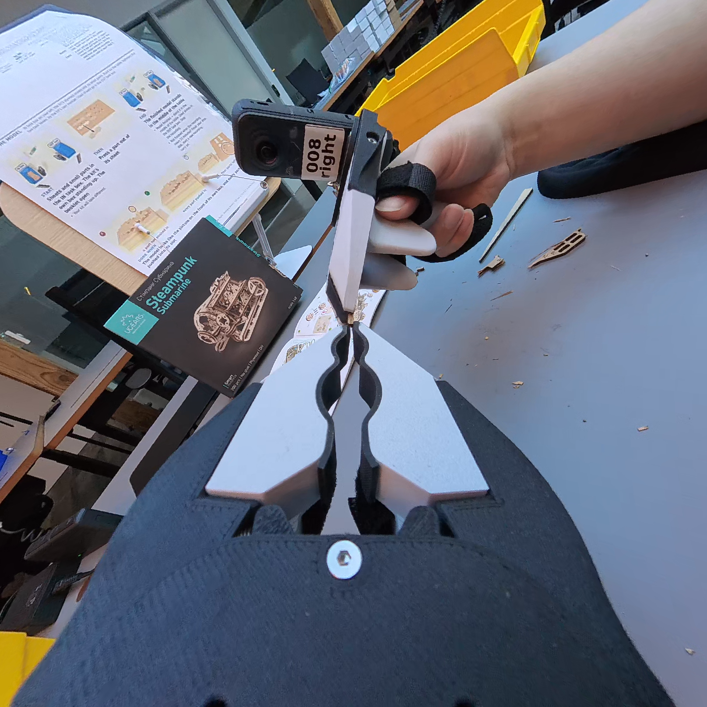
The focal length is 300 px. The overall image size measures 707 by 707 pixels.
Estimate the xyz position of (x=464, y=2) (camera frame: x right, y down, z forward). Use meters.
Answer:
(1.242, -3.927, 3.317)

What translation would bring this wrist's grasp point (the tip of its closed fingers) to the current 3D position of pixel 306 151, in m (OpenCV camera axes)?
(-0.035, -0.139, 0.073)

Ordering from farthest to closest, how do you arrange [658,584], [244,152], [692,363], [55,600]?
[55,600] → [244,152] → [692,363] → [658,584]

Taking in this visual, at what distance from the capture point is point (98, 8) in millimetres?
3042

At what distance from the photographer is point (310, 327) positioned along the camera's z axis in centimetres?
41.2

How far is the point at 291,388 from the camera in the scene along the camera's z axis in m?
0.09

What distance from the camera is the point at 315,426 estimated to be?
80 mm

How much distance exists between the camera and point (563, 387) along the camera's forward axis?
19.0 cm

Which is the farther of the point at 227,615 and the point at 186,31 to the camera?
the point at 186,31

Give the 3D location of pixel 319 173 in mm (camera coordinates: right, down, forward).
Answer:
(-27, -147, 242)

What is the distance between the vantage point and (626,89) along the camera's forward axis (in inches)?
7.92

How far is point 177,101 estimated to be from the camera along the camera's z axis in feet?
1.51

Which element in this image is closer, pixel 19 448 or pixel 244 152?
pixel 244 152

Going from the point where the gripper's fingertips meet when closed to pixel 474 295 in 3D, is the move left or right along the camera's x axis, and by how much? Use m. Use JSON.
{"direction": "right", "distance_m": 0.114}

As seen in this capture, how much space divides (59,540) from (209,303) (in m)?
0.36

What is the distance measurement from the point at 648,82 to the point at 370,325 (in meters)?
0.27

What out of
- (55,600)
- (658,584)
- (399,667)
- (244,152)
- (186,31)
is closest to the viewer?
(399,667)

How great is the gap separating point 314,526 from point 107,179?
1.708 ft

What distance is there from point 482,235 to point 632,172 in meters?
0.14

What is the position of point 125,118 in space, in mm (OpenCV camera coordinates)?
(-328, -339, 428)

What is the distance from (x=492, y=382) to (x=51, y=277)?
425.9cm

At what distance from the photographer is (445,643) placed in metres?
0.04

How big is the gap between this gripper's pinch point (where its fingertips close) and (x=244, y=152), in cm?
16.4

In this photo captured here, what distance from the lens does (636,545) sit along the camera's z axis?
13.5 centimetres

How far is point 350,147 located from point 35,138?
0.47 metres

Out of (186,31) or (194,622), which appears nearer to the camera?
(194,622)

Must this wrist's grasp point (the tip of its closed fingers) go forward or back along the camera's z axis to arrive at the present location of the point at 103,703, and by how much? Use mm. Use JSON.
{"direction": "back", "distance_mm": 116}
